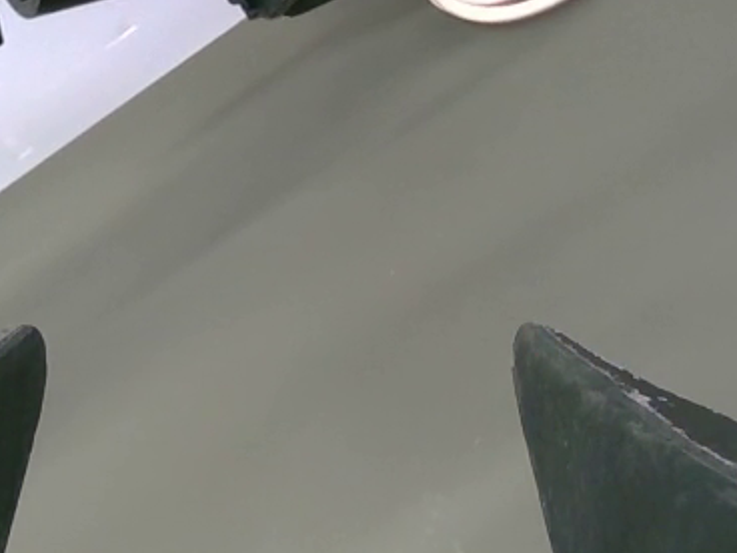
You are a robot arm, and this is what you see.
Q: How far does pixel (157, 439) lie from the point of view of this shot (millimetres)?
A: 337 millimetres or so.
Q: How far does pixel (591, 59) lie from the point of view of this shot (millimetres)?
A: 349 millimetres or so.
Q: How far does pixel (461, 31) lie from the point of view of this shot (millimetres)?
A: 395 millimetres or so.
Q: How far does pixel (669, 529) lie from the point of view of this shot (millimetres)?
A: 95 millimetres or so.
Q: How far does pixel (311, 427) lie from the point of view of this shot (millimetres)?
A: 309 millimetres or so.
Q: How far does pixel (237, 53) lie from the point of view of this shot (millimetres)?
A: 469 millimetres or so.
